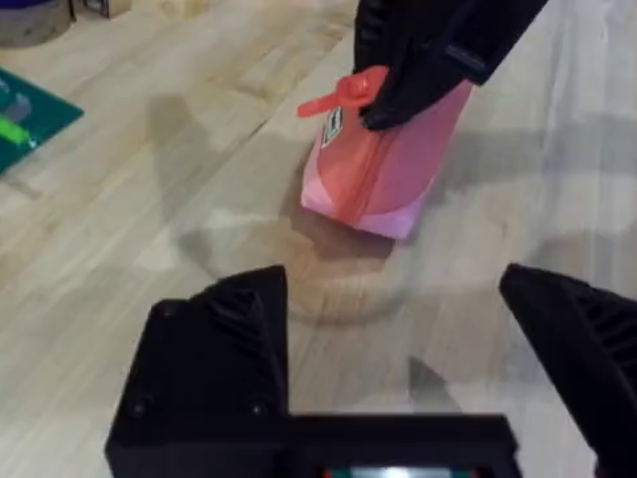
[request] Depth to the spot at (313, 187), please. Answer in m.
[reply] 0.302m
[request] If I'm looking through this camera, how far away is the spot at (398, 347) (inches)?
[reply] 11.7in
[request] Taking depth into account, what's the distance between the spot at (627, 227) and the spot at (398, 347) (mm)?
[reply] 261mm
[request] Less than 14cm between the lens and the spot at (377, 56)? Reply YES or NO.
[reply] NO
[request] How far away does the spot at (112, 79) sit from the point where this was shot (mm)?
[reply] 388mm
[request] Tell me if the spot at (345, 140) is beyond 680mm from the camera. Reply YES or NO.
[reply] NO
